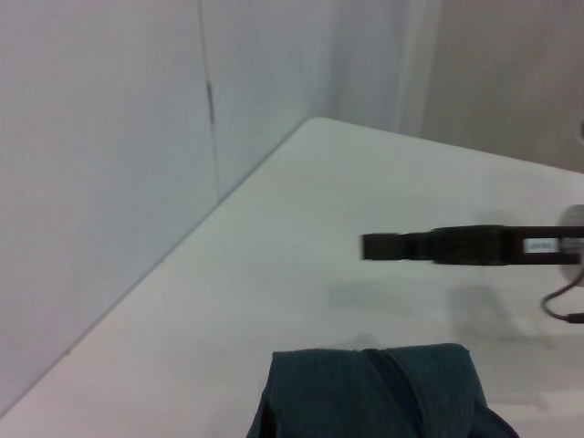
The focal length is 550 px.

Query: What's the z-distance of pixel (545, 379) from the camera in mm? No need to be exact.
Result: 459 millimetres
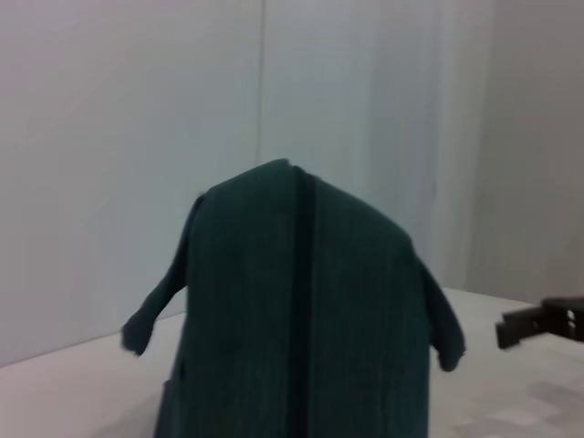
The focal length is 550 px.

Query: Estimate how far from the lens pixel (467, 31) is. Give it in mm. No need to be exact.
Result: 1279 millimetres
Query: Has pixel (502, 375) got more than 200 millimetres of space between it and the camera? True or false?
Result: true
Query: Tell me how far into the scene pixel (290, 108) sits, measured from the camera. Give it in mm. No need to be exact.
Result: 775 millimetres
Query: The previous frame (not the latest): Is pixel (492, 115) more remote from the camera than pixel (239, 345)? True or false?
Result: true
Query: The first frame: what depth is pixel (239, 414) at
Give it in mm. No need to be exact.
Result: 431 millimetres
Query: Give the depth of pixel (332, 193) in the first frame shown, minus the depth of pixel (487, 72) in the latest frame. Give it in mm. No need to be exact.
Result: -741 millimetres
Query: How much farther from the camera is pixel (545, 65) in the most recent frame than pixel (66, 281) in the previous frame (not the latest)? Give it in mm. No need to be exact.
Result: 890 millimetres
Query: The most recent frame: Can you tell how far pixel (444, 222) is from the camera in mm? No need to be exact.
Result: 1333 millimetres
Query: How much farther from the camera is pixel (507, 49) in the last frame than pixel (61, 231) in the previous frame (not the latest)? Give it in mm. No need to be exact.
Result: 952 millimetres
